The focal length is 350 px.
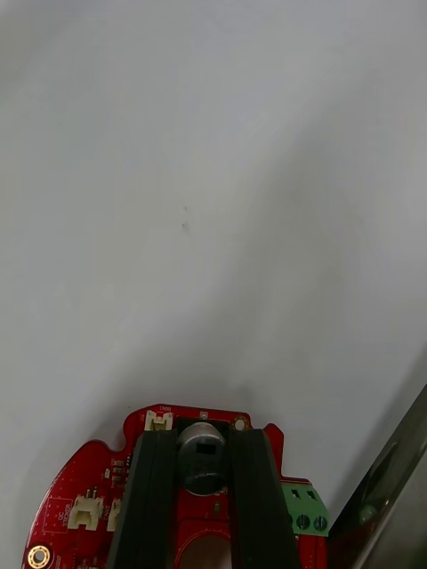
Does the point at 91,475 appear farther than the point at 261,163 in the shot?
No

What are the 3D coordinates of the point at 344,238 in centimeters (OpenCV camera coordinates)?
(5.5, -1.5, 13.6)

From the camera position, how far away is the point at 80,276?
0.388 feet

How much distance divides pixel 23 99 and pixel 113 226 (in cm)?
5.2

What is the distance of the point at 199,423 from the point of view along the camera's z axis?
107 mm

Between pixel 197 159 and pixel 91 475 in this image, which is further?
pixel 197 159

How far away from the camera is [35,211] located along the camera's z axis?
0.381ft

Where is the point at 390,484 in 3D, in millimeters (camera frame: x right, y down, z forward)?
(70, 79, 130)

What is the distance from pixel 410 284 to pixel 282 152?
7.5 centimetres

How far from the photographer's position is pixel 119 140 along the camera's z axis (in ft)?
0.400

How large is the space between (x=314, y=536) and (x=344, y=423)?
0.141ft

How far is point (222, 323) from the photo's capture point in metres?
0.127

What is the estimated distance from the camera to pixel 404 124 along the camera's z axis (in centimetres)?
14.2

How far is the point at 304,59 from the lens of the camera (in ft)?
0.444

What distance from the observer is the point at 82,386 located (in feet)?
0.385

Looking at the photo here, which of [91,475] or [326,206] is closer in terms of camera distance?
[91,475]

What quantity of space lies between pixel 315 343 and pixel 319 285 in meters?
0.022

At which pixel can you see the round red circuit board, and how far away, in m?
(84, 502), 0.101 m
